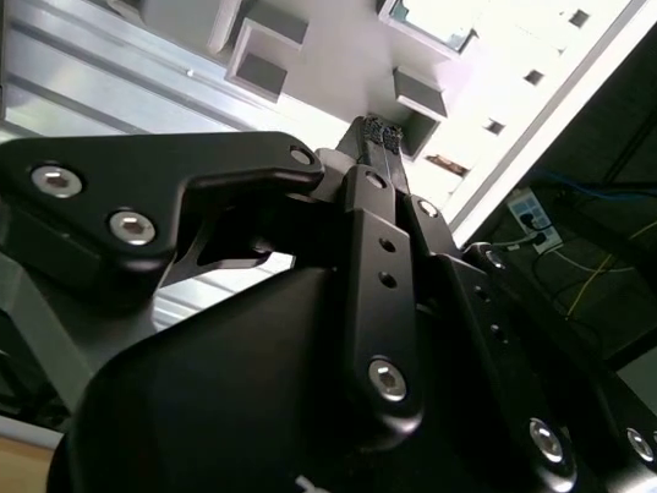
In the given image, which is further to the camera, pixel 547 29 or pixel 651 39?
pixel 651 39

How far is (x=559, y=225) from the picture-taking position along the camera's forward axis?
137.0cm

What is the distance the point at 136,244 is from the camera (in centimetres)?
7.2

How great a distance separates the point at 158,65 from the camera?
0.32 m

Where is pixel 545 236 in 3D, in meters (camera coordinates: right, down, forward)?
(0.625, -0.028, 1.392)

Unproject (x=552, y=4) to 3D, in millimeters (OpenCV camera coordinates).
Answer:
(132, -142, 280)

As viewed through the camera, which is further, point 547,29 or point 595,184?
point 595,184

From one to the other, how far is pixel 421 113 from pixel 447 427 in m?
0.23

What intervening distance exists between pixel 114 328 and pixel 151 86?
0.29m

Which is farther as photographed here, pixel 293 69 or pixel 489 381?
pixel 293 69

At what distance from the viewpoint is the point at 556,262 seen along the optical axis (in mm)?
1457

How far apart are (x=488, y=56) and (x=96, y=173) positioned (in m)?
0.28

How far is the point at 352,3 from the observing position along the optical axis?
27.9 cm

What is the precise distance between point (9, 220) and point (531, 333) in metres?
0.10

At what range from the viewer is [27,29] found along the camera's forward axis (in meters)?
0.30

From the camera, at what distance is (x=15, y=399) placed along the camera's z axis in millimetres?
1868

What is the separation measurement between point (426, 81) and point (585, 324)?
1563 millimetres

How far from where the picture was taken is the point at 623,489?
3.54 inches

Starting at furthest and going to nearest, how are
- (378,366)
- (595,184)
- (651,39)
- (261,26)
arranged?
(595,184)
(651,39)
(261,26)
(378,366)

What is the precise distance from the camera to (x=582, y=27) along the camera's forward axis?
287 mm

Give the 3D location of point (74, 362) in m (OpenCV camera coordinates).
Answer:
(-0.036, 0.016, 0.069)

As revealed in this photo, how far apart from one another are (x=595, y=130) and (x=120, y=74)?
46.77 inches

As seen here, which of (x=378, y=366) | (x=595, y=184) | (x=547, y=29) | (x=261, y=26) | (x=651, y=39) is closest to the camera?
(x=378, y=366)
